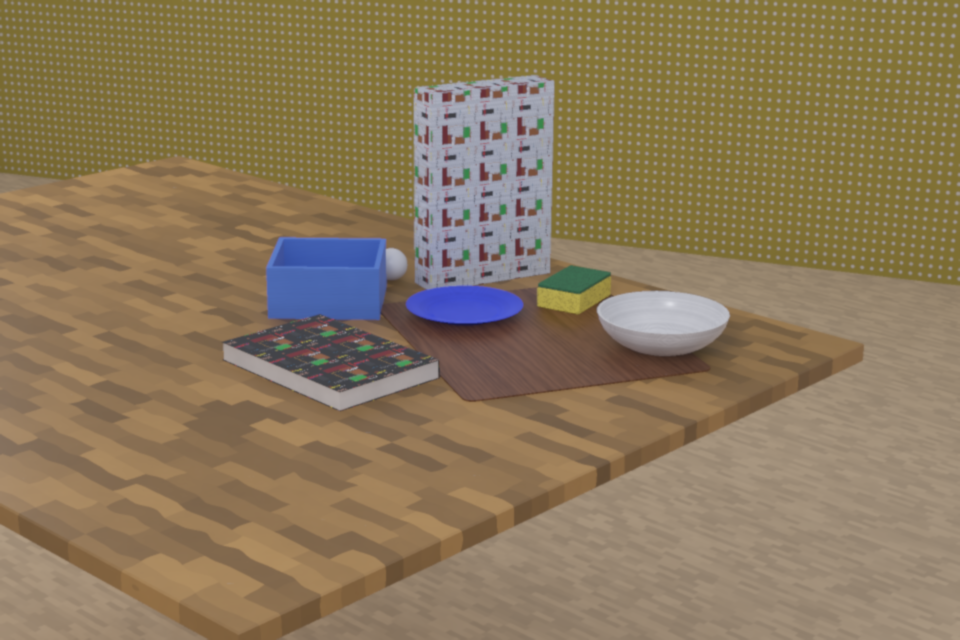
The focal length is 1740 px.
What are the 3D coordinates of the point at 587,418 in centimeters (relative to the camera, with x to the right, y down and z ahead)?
(13.4, 12.3, 216.6)

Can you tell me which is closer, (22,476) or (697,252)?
(22,476)

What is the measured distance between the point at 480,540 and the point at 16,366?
77.3 centimetres

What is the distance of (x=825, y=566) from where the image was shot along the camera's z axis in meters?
3.573

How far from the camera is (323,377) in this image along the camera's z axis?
2220 millimetres

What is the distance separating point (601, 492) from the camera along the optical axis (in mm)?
3904

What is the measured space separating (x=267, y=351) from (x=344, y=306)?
0.225 meters

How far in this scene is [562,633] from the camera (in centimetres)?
330.4

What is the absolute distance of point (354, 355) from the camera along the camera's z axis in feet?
7.534

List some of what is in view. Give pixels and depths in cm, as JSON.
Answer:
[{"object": "book", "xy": [331, 361], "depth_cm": 227.4}, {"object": "ball", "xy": [395, 264], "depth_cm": 265.9}]

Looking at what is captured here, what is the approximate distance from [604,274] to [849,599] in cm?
118.3

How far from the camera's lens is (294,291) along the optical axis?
8.201 feet

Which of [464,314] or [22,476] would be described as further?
[464,314]

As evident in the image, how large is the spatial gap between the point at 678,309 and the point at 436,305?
35.7 cm

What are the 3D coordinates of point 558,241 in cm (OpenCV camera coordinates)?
(26.0, -26.0, 575.9)

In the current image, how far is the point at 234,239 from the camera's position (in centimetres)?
288.8

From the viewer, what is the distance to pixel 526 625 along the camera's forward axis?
10.931ft

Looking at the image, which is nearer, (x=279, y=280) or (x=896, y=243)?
(x=279, y=280)
